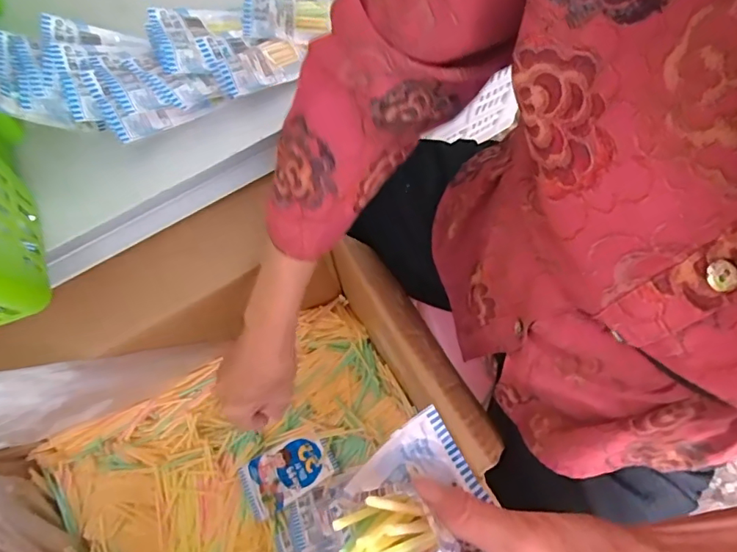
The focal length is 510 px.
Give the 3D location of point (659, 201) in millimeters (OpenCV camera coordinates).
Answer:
(134, -34, 233)

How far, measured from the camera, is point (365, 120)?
1.124ft

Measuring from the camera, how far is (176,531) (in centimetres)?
58.5

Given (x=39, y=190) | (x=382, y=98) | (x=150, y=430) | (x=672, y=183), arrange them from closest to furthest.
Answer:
(x=672, y=183), (x=382, y=98), (x=39, y=190), (x=150, y=430)

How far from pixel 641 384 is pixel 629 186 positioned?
0.522 feet

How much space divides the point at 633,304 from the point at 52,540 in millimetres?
562

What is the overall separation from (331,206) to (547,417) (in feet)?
0.907

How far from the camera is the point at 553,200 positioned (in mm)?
279

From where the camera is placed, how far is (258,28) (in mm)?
443

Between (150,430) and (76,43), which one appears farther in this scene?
(150,430)

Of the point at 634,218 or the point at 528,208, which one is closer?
the point at 634,218

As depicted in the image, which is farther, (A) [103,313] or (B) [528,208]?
(A) [103,313]

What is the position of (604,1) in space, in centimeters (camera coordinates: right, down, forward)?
(9.6, -11.1, 20.6)

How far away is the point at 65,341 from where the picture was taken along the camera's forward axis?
1.444 feet

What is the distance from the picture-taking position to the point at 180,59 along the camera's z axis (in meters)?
0.406

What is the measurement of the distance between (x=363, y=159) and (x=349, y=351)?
0.332m

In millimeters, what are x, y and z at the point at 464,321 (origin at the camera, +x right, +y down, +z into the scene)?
(99, 47, 524)

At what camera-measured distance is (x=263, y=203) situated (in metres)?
0.479

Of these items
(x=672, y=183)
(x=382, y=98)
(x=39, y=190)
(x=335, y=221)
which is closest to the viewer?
(x=672, y=183)

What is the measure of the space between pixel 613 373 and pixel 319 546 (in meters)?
0.351

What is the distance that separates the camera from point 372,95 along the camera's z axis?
1.035 feet

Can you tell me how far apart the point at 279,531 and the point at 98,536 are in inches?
7.59

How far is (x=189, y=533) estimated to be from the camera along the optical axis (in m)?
0.585
